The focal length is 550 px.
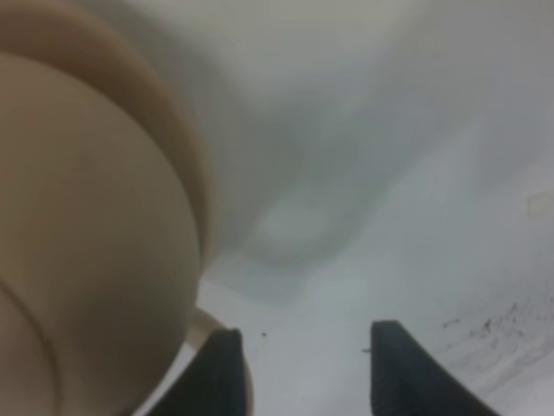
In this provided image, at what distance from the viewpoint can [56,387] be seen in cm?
9.3

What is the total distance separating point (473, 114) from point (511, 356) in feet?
0.279

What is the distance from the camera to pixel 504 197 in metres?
0.153

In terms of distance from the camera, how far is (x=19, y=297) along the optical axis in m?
0.088

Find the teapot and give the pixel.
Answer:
[79, 218]

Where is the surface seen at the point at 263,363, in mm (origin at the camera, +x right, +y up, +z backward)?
(-4, -51, -181)

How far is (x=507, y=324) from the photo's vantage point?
17.4 cm

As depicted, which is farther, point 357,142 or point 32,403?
point 357,142

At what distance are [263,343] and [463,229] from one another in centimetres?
7.1

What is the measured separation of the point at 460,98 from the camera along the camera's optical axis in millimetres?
139

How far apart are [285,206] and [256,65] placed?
0.040 m

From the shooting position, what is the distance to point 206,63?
134mm

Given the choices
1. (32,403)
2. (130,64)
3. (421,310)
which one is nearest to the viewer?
(32,403)

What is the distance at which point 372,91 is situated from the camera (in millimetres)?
138

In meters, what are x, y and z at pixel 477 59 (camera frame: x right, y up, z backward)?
(0.048, 0.036, -0.135)

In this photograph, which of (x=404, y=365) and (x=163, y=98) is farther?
(x=163, y=98)

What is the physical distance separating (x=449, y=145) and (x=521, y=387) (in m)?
0.093

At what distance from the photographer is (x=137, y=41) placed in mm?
129
